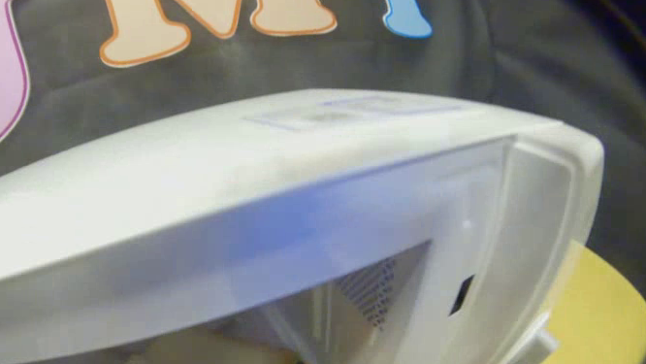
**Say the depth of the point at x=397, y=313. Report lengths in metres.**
The point at x=397, y=313 sits about 0.116 m away.

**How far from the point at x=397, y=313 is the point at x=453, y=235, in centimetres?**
4.6 cm

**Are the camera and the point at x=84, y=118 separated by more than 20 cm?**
yep

